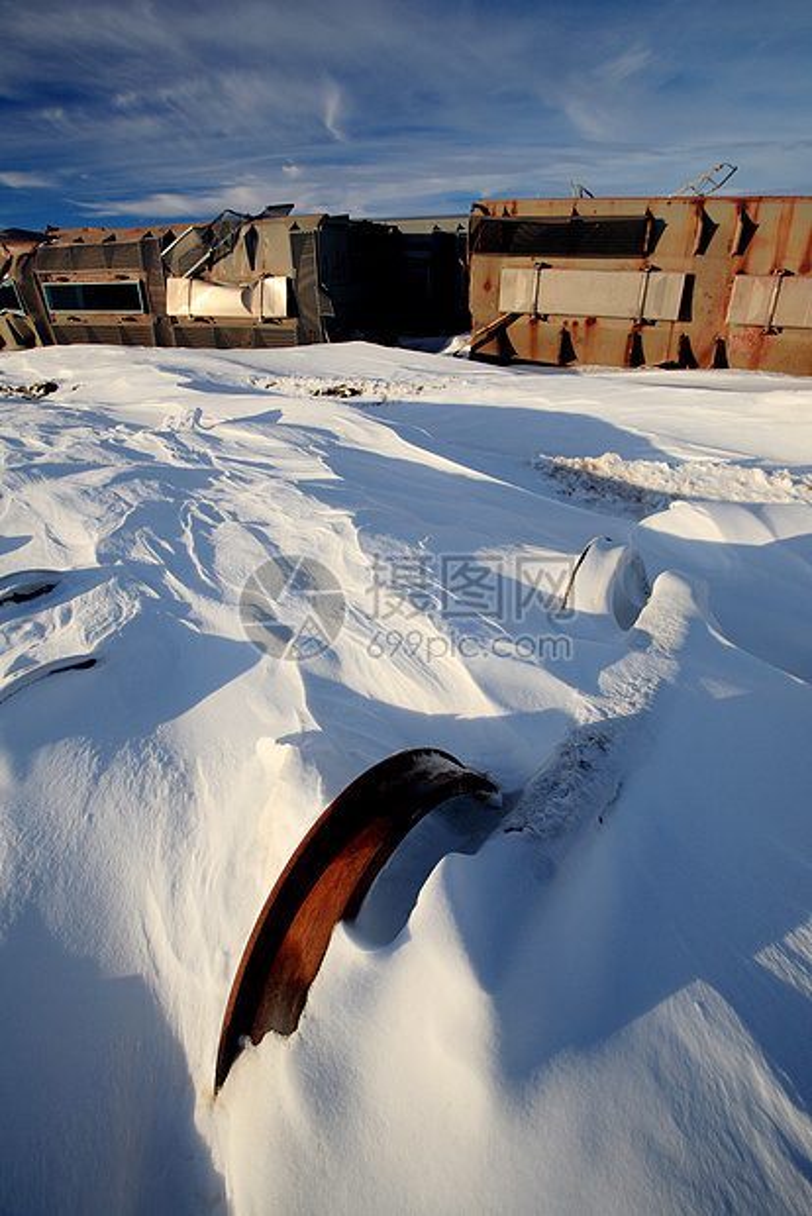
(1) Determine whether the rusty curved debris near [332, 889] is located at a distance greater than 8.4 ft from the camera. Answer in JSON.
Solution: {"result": false}
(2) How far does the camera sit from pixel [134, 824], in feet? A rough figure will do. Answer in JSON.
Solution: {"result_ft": 5}
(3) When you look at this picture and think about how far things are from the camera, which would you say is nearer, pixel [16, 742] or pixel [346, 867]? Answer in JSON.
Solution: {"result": "pixel [346, 867]"}
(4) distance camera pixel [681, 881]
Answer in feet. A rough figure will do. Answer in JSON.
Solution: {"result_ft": 4}
